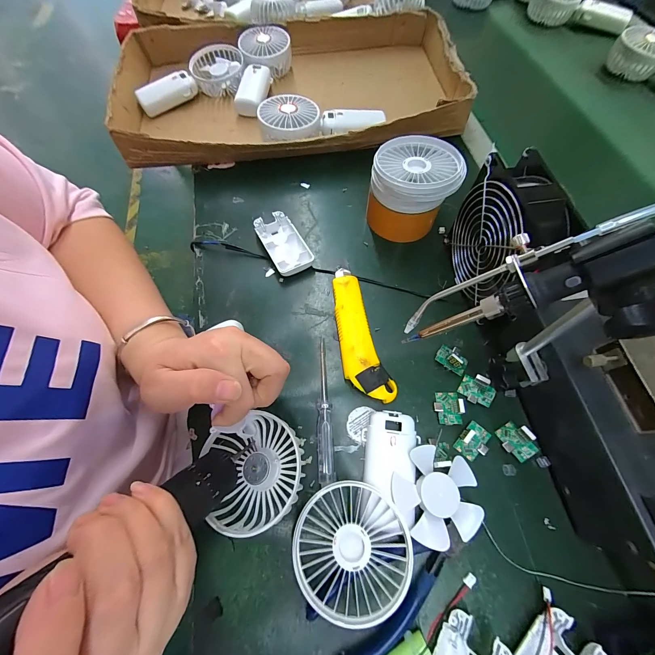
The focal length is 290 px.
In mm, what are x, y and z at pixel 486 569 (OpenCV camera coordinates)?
(124, 189, 228)

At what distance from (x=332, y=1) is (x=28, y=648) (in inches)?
36.41

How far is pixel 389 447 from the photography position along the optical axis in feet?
0.835

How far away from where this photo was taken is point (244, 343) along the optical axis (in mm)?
215

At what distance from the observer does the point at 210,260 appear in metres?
0.369

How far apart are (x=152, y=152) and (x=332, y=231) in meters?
0.273

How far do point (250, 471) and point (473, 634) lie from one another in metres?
0.203

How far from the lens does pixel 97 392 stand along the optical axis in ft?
0.707

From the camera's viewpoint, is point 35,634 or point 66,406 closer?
point 35,634

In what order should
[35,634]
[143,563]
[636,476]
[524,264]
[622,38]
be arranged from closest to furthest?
[35,634]
[143,563]
[524,264]
[636,476]
[622,38]

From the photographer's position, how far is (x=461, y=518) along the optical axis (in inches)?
8.95

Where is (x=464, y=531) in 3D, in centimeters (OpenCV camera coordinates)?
(10.6, 15.8, 22.6)

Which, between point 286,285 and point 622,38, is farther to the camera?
point 622,38

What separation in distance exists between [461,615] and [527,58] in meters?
0.948

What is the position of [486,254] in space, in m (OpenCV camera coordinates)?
(0.154, -0.071, 0.283)

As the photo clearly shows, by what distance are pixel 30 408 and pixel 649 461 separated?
0.396 meters

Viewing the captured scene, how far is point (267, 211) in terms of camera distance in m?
0.392

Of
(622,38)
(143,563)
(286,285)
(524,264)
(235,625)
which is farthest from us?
(622,38)

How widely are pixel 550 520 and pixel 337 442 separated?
183 mm

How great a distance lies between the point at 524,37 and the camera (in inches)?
24.74

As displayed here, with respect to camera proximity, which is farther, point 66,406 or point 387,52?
point 387,52

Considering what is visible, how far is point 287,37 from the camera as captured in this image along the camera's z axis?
0.492 m

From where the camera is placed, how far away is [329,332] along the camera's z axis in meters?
0.320
